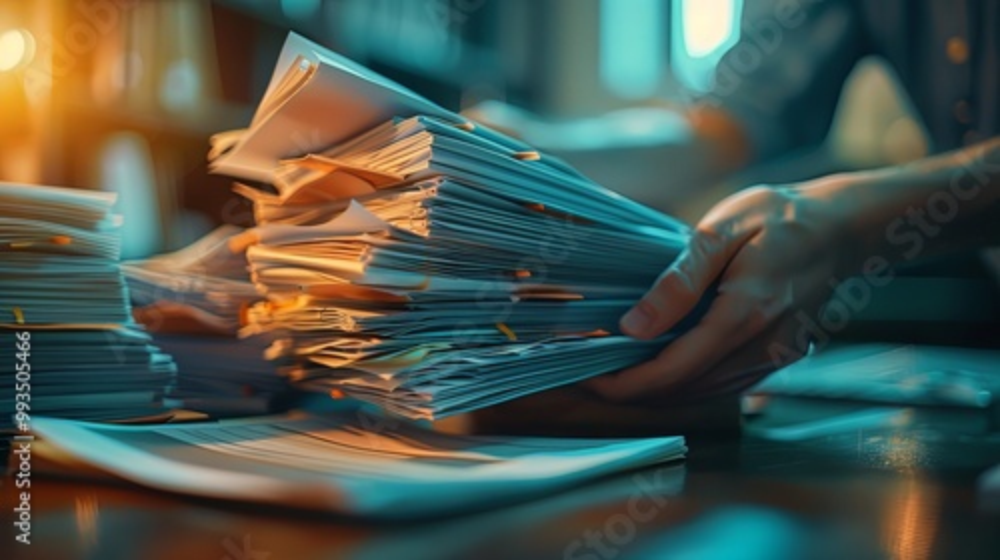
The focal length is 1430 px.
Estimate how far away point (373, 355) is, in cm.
67.3
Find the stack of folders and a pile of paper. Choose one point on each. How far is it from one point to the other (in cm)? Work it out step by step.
Stack of folders: pixel (431, 249), depth ≈ 68.1 cm
Pile of paper: pixel (347, 463), depth ≈ 64.4 cm
Difference in the image plane ≈ 10.3 cm
Depth difference = 68.1 - 64.4 = 3.7 cm
Straight-line distance = √(difference in the image plane² + depth difference²) = √(10.3² + 3.7²) = 10.9 cm
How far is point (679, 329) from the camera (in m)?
0.810
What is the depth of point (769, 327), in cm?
81.2
